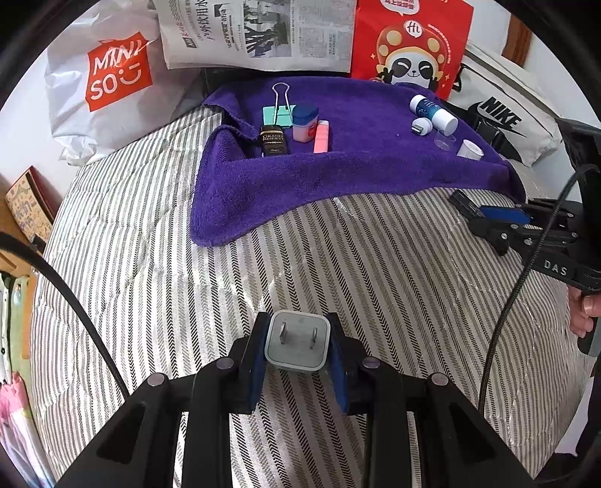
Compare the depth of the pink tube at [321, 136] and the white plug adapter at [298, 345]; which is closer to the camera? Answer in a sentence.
In the depth comparison of the pink tube at [321, 136] and the white plug adapter at [298, 345], the closer one is the white plug adapter.

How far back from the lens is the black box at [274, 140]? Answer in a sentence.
Along the camera's viewing axis, the black box at [274, 140] is 18.9 cm out.

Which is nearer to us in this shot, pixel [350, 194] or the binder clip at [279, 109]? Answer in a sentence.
From the camera's viewpoint, the closer of pixel [350, 194] and the binder clip at [279, 109] is pixel [350, 194].

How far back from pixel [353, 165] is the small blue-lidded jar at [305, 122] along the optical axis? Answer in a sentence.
Measured from the camera, the small blue-lidded jar at [305, 122] sits behind pixel [353, 165] by 3.0 cm.

